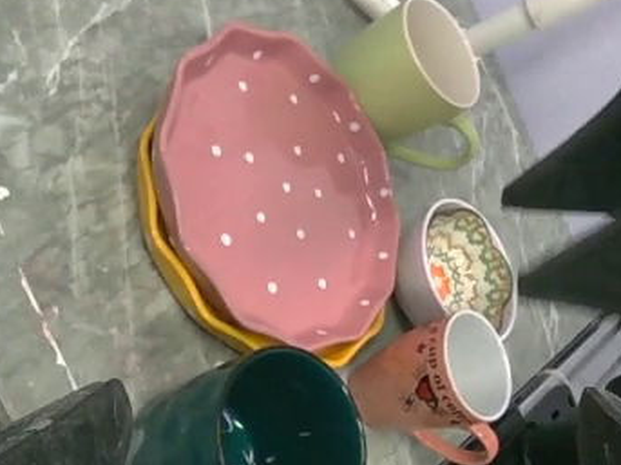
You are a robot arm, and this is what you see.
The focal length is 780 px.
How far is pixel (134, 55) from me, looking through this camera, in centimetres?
47.9 centimetres

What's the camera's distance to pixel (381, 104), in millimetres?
533 millimetres

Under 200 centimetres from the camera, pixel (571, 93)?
yes

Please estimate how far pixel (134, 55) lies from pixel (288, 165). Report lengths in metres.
0.109 metres

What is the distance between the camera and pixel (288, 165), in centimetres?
49.0 centimetres

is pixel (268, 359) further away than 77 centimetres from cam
no

